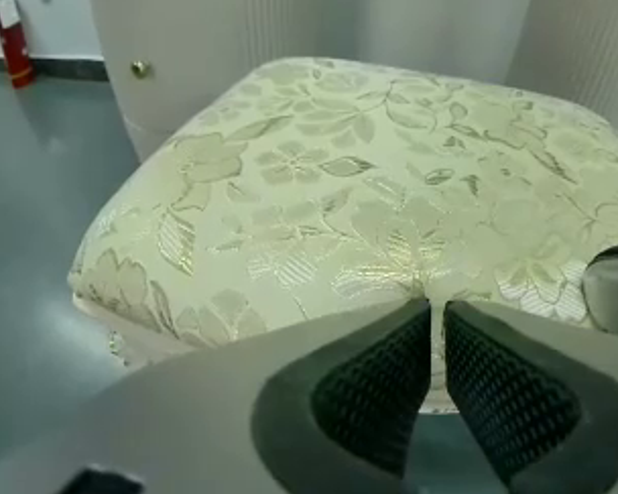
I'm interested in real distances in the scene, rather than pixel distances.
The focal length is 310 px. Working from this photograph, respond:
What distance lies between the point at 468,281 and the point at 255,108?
0.155m

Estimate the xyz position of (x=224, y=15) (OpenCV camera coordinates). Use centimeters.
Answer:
(-13.8, -29.1, 35.7)

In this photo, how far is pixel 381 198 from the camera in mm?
141

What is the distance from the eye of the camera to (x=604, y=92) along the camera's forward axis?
0.265m

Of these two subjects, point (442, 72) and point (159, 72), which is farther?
point (442, 72)

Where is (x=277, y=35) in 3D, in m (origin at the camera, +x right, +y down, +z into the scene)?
(-0.071, -0.308, 0.414)

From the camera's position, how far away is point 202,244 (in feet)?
0.506

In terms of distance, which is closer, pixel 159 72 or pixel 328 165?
pixel 328 165

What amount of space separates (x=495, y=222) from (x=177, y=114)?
1.612 ft

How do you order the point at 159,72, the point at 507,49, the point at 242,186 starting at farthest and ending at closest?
the point at 507,49
the point at 159,72
the point at 242,186

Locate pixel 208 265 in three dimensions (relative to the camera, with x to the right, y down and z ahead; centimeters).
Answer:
(-4.5, 0.9, 15.1)

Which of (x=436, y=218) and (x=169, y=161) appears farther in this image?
(x=169, y=161)

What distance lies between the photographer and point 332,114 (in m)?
0.173

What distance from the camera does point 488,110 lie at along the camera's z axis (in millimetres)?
167

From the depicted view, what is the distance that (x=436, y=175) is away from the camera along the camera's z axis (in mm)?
140

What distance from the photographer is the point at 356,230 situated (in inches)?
5.46

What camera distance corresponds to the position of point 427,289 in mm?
123

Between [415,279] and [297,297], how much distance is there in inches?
1.93

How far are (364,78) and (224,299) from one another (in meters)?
0.166

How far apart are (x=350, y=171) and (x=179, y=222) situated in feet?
0.287

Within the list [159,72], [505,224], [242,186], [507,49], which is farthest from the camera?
[507,49]

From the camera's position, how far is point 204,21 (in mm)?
358

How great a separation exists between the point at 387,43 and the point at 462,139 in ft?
2.484
